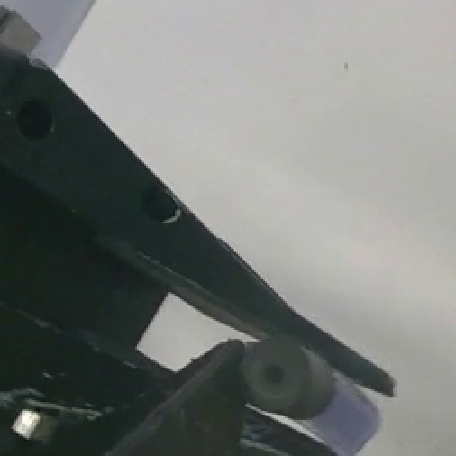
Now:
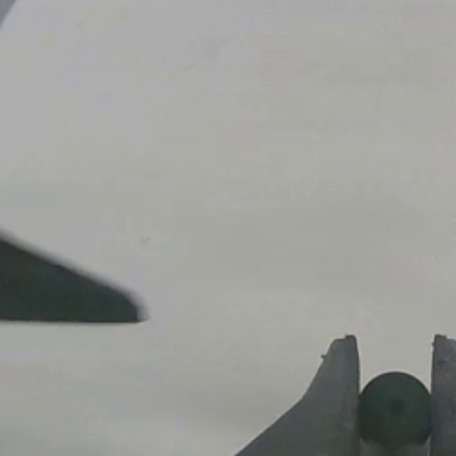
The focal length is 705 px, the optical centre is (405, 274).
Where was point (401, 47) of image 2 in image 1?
out of view
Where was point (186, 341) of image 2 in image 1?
[376, 174]
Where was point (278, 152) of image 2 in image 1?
out of view
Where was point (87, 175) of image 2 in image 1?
out of view
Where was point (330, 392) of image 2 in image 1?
on the gripper
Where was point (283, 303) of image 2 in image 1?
out of view
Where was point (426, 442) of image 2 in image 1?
on the gripper
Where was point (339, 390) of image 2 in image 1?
on the gripper
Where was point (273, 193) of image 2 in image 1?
out of view
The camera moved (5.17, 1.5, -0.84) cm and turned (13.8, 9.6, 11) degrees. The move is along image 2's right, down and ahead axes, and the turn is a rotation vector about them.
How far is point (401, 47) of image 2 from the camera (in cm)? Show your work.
Match in image 1: out of view, so can't triangulate
Depth ≈ 58.4 cm
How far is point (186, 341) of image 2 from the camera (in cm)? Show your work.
Match in image 1: (376, 174)
Lens distortion: small
Corrected for the turn = (376, 174) rotated by (-13.8, -9.6, -11) degrees = (254, 363)
Parallax in x = 254 − 186 = 68 px
Pixels from centre = 254 − 405 = -151 px
Depth = (focal length × move right − pixels from centre × move ahead) / parallax = (705 × 5.17 − (-151) × (-0.84)) / 68 = (3644.85 − 126.84) / 68 = 3518.01 / 68 = 51.7 cm
